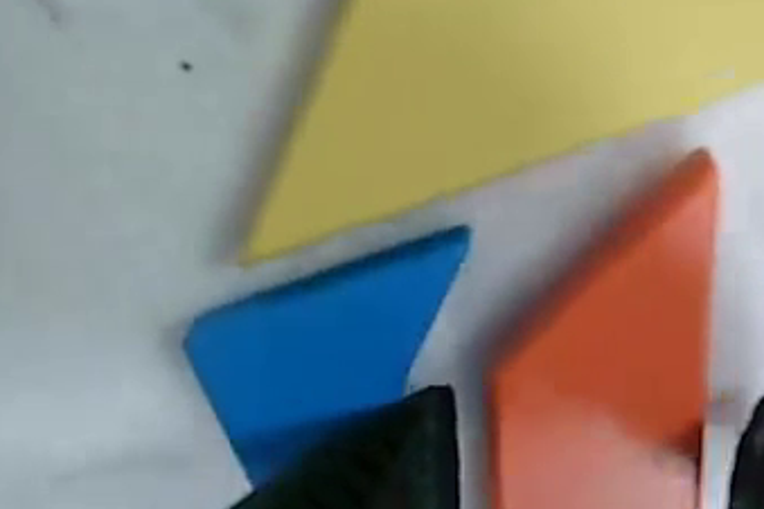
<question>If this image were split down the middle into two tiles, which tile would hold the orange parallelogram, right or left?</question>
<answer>Right.</answer>
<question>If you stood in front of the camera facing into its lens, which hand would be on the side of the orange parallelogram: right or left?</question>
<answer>Left.</answer>
